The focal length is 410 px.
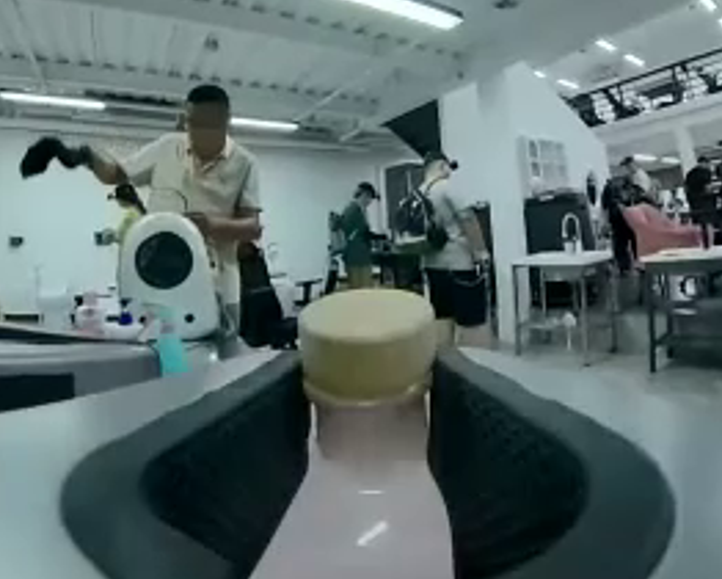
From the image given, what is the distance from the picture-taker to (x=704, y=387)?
6.615ft

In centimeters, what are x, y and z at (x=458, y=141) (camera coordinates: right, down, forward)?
(100.9, -146.3, 398.9)

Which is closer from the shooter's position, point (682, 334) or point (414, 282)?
point (682, 334)

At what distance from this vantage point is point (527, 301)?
335.4cm

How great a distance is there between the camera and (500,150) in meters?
3.46

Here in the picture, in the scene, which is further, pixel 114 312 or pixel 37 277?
pixel 37 277

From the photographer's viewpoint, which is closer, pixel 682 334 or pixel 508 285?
pixel 682 334

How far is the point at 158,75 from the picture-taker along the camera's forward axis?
145.60 inches

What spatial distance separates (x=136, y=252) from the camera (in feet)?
4.09

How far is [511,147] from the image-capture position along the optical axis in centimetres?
339.3

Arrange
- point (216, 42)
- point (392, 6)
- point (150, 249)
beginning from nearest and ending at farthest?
point (150, 249), point (392, 6), point (216, 42)

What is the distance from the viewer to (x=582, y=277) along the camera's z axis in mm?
2906

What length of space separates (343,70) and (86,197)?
3319 millimetres

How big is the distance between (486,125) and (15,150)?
5266 millimetres

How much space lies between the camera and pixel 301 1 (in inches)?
99.65

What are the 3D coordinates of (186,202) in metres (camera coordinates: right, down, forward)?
(-0.682, -0.306, 1.540)

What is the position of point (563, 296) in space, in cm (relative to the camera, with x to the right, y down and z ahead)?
(159.5, 12.1, 320.6)

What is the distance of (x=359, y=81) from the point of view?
4.05 m

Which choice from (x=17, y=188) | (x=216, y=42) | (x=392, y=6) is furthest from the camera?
(x=17, y=188)

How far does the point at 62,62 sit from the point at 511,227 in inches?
180.94

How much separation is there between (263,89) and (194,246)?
361.8 cm

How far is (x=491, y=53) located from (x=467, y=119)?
732 mm

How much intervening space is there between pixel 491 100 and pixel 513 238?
4.279 feet
